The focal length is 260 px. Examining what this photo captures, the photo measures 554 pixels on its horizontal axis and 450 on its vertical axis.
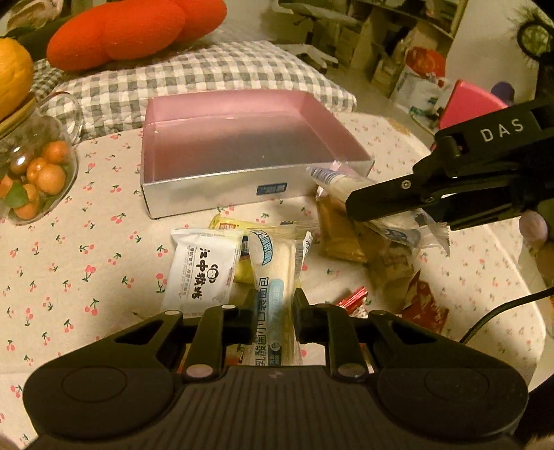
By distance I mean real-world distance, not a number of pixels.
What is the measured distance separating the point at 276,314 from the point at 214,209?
153mm

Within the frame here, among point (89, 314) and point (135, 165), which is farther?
point (135, 165)

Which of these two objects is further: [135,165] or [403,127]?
[403,127]

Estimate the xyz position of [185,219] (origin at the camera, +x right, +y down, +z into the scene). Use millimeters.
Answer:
(-88, -15, 245)

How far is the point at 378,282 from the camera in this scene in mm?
224

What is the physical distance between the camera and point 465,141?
3.05 inches

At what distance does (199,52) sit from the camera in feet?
1.224

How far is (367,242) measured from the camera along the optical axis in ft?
0.797

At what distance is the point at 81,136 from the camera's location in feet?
0.928

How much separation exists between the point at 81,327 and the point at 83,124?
0.289 meters

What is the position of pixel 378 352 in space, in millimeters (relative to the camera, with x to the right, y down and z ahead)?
(34, 39, 73)

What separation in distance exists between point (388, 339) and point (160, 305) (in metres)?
0.178

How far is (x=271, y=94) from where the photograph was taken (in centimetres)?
36.7

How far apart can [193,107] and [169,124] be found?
4.3cm

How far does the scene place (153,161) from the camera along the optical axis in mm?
279

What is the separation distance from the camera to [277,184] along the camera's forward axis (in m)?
0.255

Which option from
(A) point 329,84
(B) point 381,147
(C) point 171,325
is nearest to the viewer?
(C) point 171,325

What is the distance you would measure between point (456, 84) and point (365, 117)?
0.901ft

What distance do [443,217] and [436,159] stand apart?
0.221ft

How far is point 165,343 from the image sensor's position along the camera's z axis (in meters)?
0.071

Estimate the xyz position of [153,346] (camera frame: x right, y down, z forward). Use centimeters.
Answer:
(-3.7, 3.4, 6.7)

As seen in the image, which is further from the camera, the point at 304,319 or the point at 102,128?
the point at 102,128

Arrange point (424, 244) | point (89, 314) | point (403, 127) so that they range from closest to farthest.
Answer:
point (424, 244)
point (89, 314)
point (403, 127)
